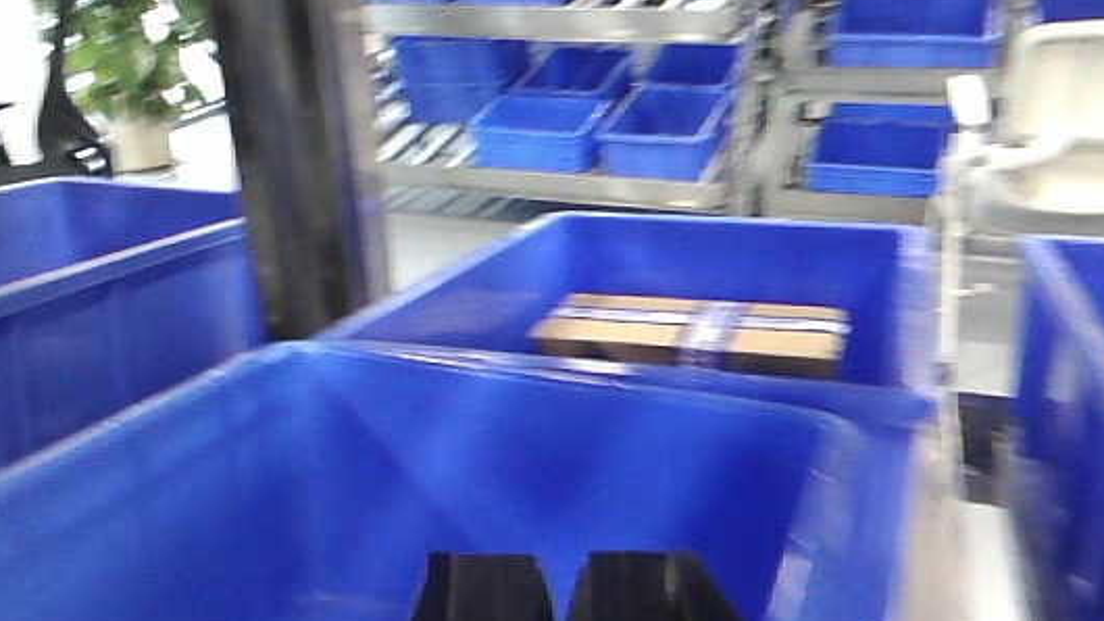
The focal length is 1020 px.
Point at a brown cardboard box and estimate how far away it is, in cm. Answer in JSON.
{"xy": [778, 340], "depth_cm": 83.9}
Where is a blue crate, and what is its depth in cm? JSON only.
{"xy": [103, 290], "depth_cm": 76.6}
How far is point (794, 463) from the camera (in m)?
0.505
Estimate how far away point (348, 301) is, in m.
0.857
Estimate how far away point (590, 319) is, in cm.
90.7
